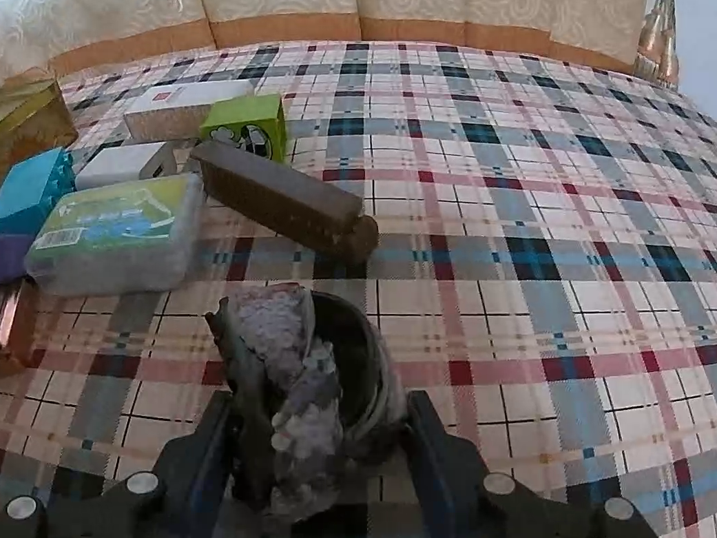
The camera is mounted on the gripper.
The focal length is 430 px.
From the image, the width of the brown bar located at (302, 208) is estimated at 28 mm.
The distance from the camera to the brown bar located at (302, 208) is 162 mm.
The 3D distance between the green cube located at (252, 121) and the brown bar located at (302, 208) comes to 69 mm.
